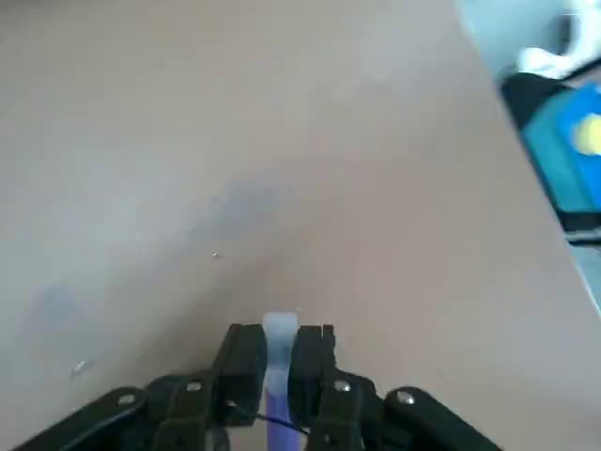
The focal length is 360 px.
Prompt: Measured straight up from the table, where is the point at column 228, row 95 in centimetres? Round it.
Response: 0 cm

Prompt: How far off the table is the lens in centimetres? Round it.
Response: 43 cm

